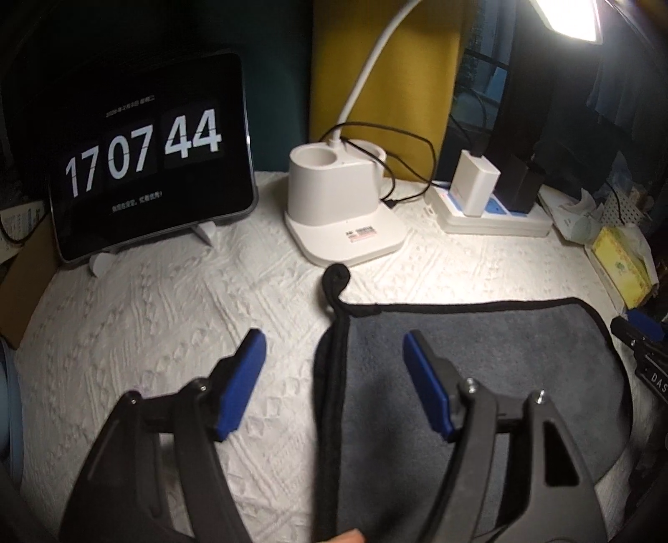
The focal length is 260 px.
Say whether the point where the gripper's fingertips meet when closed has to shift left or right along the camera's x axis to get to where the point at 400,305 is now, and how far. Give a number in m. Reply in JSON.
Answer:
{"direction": "right", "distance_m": 0.051}

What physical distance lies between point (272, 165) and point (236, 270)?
0.536ft

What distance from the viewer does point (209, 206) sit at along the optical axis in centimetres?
22.1

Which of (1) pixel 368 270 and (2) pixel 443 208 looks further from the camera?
(2) pixel 443 208

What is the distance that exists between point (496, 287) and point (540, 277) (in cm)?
8.0

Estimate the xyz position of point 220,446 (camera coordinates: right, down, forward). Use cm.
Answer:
(-6.6, 10.3, 11.4)

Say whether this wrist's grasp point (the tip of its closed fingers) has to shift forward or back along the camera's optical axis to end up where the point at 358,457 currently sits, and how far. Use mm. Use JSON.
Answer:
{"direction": "back", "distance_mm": 22}

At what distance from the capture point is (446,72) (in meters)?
0.17

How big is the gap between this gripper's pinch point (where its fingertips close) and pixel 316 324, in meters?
0.05

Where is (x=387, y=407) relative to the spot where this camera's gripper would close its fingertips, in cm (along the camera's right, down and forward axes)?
(3.2, 4.4, 0.1)

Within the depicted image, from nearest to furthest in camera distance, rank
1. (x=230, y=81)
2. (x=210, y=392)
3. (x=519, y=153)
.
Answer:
(x=210, y=392), (x=230, y=81), (x=519, y=153)

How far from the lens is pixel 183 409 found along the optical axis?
2.41 inches

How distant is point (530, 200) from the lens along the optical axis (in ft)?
0.80

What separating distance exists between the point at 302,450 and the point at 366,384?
55 mm

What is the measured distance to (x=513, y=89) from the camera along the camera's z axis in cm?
27.5

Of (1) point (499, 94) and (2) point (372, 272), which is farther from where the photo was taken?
(1) point (499, 94)

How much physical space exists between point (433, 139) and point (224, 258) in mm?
242

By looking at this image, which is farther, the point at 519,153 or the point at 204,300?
the point at 519,153

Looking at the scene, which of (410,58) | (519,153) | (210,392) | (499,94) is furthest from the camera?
(499,94)

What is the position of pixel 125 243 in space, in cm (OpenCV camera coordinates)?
(-21.2, -2.8, 19.9)

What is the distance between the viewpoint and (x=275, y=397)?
139 mm

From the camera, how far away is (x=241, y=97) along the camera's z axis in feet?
0.64

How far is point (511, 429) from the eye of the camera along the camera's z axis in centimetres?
6.1

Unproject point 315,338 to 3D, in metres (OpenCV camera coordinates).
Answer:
(-0.012, 0.046, 0.168)

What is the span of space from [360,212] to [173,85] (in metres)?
0.23

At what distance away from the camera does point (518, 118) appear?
11.72 inches

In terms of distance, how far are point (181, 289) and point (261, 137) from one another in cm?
19.2
